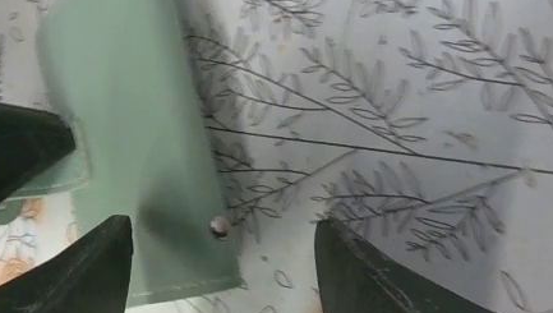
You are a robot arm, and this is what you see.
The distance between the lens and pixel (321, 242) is 14.3 centimeters.
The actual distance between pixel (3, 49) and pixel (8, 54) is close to 0.5 centimeters.
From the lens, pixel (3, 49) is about 22.6 centimeters away.
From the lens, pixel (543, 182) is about 13.0 centimeters away.
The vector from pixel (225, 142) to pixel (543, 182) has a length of 8.7 centimeters.
